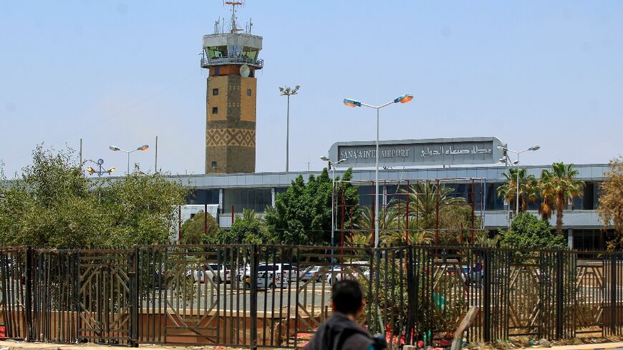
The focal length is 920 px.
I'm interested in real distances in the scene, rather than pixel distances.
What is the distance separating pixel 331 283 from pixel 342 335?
32.0ft

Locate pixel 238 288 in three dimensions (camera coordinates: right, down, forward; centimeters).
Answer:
(-133, 206, 1670)

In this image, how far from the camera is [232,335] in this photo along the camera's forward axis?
16.9 metres

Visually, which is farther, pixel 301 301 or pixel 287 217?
pixel 287 217

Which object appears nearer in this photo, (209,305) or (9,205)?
(209,305)

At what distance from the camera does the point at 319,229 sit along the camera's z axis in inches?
2510

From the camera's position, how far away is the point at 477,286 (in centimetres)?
1736

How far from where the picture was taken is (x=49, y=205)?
85.0ft

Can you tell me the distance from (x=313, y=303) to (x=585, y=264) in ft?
22.0

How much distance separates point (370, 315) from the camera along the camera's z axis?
16547 mm

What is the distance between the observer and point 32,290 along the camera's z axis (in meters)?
18.7

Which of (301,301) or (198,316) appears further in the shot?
(301,301)

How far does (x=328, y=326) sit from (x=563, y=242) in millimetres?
54781

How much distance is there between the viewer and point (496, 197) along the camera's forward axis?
245 feet

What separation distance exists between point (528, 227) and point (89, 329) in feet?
144

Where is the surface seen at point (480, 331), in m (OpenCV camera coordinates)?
(3.18, 2.94, 17.39)

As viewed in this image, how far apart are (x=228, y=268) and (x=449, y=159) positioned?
174ft

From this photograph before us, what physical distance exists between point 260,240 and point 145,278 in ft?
155

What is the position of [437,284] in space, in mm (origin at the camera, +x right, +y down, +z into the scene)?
(2294, 2000, 16844)

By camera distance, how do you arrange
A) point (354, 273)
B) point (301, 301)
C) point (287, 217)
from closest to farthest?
point (354, 273)
point (301, 301)
point (287, 217)

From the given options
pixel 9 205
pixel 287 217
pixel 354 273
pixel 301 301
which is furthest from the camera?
pixel 287 217

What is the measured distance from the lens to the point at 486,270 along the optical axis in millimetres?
17516

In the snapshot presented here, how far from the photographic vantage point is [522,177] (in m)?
68.2
